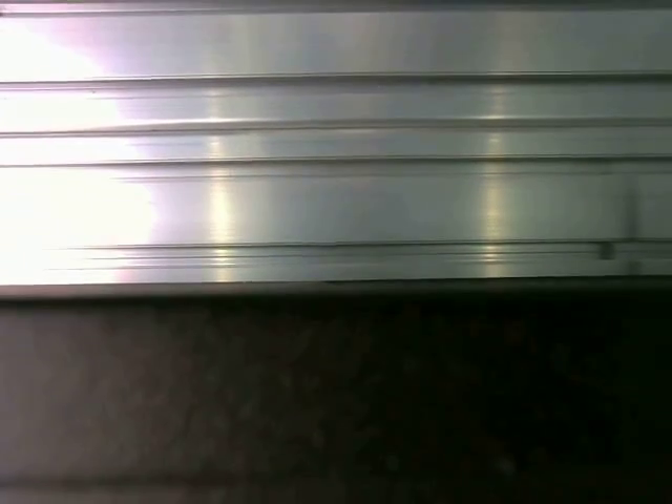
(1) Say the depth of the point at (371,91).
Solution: That's 19.5 cm.
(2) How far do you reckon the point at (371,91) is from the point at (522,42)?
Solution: Just about 7.5 cm.
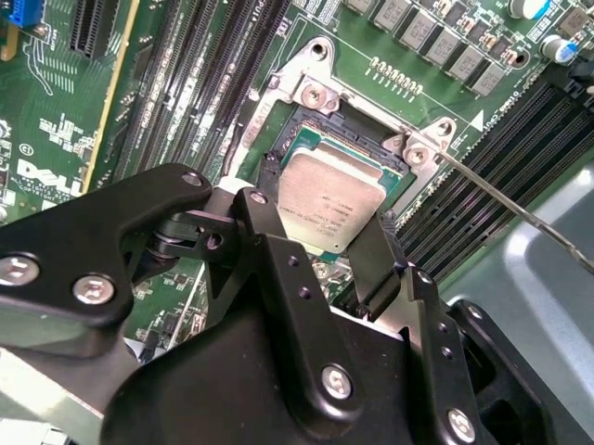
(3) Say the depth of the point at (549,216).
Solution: That's 16.0 cm.
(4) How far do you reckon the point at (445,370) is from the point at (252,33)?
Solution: Just about 11.2 cm.
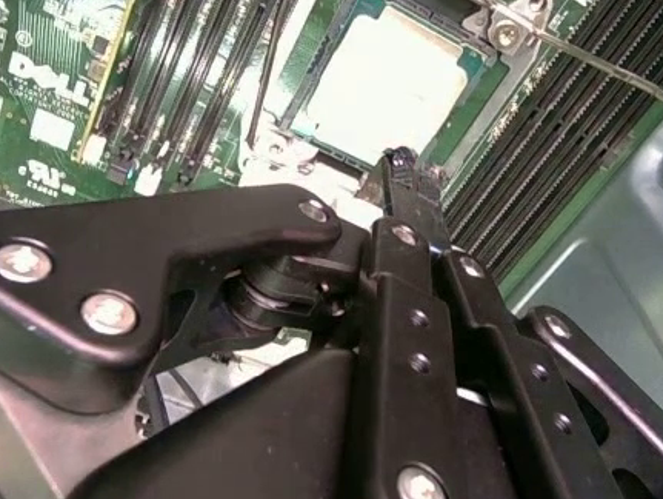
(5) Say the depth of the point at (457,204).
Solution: That's 22.3 cm.
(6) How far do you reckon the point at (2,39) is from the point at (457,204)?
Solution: Just about 16.3 cm.
